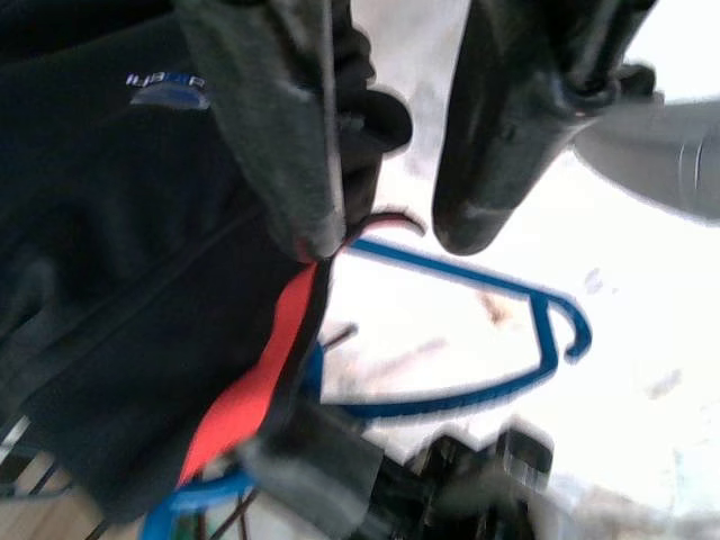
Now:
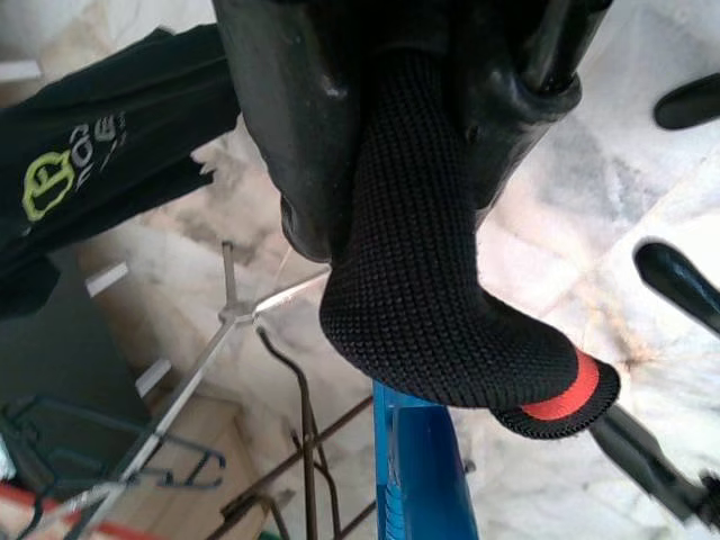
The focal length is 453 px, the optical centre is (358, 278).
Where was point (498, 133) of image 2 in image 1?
on the gripper
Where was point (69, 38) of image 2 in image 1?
out of view
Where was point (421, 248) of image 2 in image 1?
moved
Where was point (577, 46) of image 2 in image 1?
on the gripper
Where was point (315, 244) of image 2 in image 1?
on the gripper
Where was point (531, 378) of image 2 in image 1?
on the gripper
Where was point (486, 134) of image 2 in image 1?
on the gripper
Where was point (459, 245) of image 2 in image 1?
on the gripper
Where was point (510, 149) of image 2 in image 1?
on the gripper
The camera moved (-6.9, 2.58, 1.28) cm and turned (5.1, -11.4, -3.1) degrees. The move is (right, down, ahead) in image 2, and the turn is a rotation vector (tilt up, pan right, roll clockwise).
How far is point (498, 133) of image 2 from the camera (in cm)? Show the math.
In image 1: it moves with the camera, so can't triangulate
Depth ≈ 6.1 cm
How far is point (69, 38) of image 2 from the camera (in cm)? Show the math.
In image 1: out of view, so can't triangulate
Depth ≈ 102.8 cm
